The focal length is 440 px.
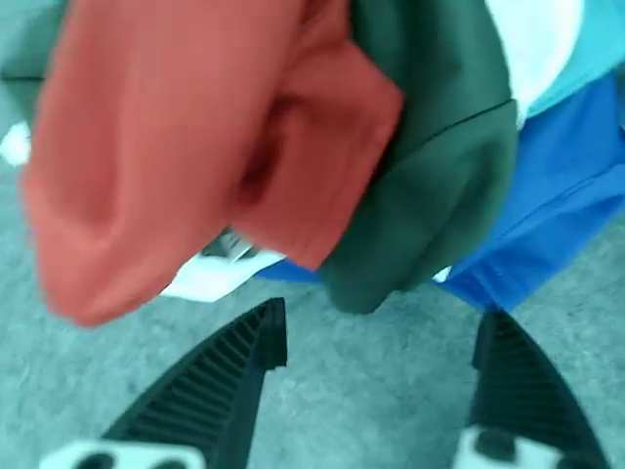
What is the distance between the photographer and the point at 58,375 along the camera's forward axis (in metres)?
0.275

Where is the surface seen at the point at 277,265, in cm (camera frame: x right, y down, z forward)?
(-1.8, 1.6, 23.7)

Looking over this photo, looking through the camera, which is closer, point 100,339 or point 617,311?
point 617,311

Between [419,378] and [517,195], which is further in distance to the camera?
[419,378]

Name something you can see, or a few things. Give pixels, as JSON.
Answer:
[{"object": "dark green shirt", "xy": [439, 166]}]

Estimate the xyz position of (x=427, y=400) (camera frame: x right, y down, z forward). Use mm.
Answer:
(63, 90, 242)

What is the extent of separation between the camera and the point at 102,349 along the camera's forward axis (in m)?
0.270

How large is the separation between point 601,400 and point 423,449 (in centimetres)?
9.6

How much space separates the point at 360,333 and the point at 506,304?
3.02 inches

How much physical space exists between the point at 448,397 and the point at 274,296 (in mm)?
110

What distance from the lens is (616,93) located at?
0.188 m

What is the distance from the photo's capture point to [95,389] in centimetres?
27.1

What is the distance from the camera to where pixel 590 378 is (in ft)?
0.750

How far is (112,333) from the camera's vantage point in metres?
0.268

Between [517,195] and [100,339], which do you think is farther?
[100,339]

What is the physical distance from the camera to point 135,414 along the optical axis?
0.277 ft

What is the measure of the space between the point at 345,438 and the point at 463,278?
0.112m

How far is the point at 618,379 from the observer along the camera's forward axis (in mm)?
227
